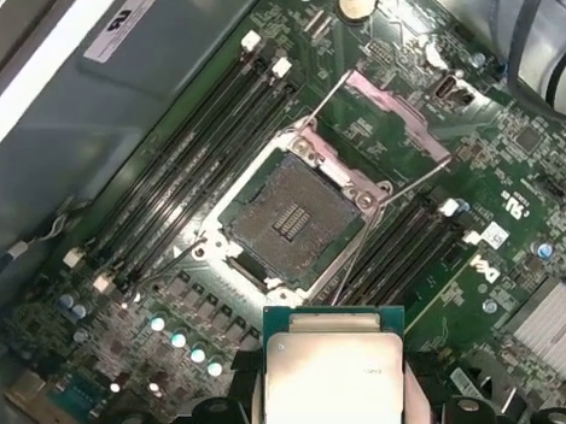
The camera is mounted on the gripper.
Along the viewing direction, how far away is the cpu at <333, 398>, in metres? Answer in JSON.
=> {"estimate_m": 0.146}
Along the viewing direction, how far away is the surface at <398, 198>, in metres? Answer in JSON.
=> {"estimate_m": 0.268}
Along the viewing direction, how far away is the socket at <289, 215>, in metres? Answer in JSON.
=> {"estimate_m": 0.268}
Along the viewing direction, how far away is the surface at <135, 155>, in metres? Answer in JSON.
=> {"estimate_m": 0.267}
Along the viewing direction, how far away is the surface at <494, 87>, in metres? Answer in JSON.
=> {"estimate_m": 0.258}
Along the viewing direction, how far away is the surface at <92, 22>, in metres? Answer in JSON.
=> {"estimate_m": 0.114}
